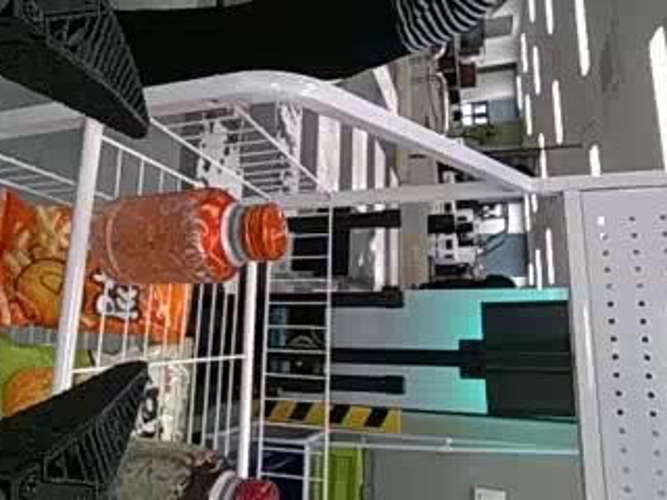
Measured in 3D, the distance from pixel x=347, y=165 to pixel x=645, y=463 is 4.0 m.
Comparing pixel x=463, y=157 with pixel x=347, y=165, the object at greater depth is pixel x=347, y=165.
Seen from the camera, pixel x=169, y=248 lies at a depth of 0.3 m.
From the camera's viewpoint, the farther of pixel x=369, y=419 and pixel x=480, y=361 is pixel x=369, y=419.
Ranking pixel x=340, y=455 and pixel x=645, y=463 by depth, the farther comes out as pixel x=340, y=455.
